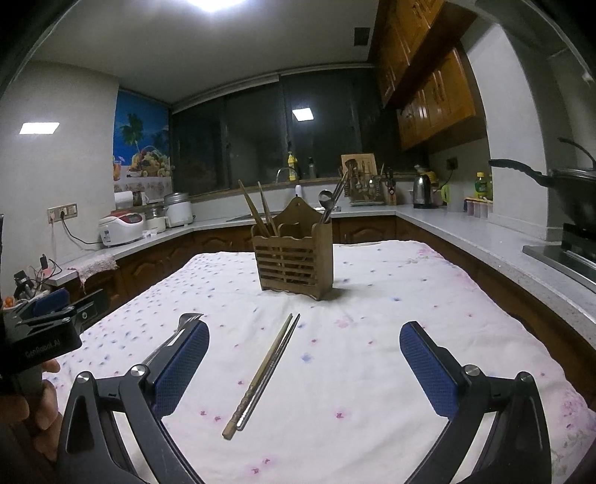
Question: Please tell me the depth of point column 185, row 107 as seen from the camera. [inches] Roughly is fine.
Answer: Its depth is about 78 inches.

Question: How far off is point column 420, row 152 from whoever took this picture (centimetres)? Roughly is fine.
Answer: Maybe 182 centimetres.

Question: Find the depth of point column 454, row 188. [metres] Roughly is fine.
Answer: The depth is 1.07 metres.

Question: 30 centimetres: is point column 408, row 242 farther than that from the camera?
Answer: Yes.

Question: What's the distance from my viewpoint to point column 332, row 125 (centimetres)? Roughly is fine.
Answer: About 191 centimetres from the camera.

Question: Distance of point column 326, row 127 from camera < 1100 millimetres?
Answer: No.

